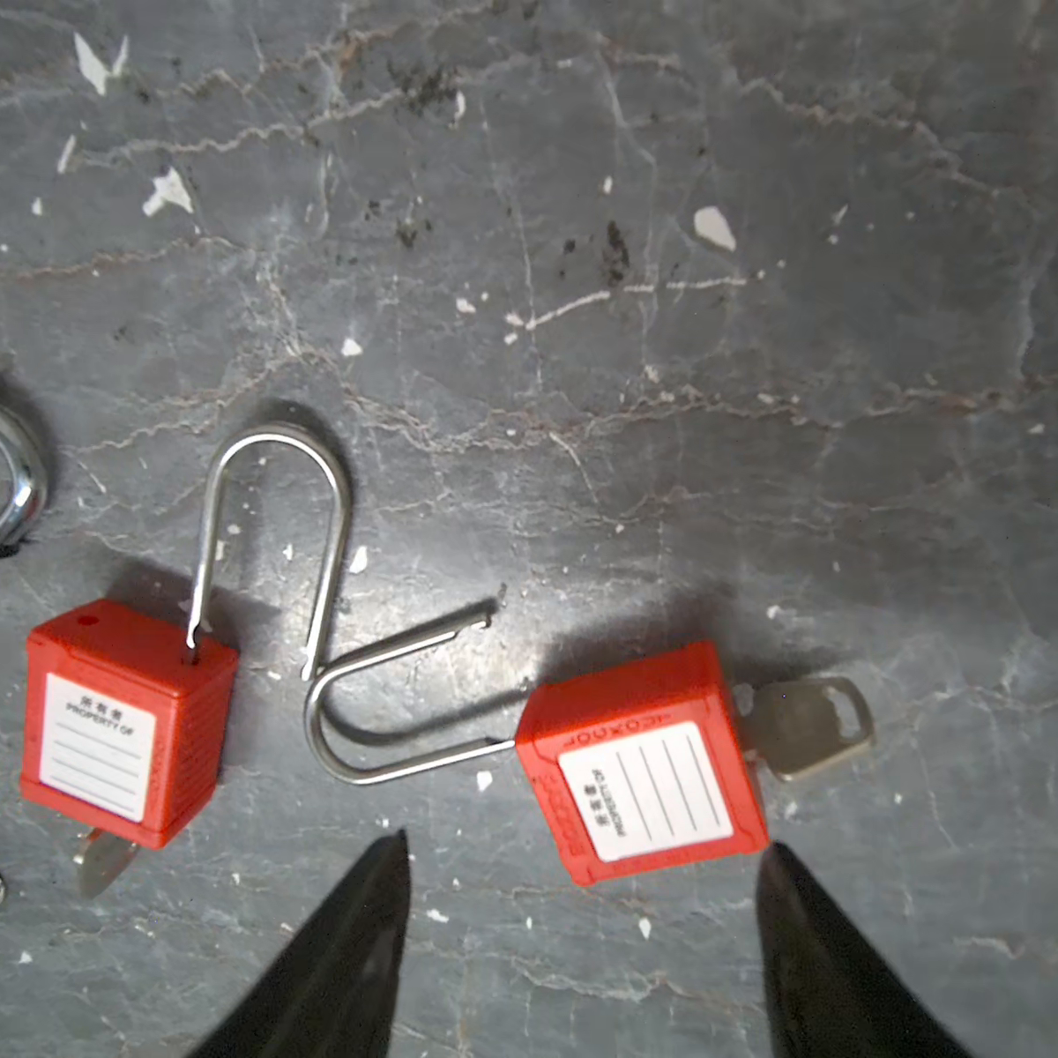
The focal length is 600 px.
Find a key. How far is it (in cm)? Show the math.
Pixel: (812, 729)
Edges: (788, 680), (823, 767)
Size in the image = sqrt((823 - 788)^2 + (767 - 680)^2) = 94 px
Actual size ≈ 2.3 cm
Depth = focal length * actual size / size in the image = 600 * 2.3 / 94 = 14.7 cm
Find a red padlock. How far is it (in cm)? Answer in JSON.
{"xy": [643, 764], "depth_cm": 12.3}
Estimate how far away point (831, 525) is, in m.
0.125
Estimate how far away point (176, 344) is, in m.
0.131
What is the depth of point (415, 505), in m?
0.135
